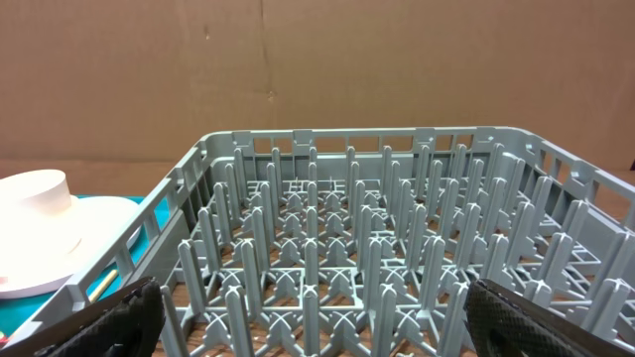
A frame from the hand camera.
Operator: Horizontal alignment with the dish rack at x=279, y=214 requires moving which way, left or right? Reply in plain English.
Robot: To grasp the dish rack, the jaws have to slide left.
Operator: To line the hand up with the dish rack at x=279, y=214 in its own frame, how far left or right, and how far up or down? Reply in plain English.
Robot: To center the dish rack at x=279, y=214 on the tool axis, the gripper moves 51 mm to the left and 160 mm down.
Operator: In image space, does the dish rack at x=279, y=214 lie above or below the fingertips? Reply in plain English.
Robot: The dish rack at x=279, y=214 appears above the fingertips in the photo.
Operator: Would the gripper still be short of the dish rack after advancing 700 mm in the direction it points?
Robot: No.
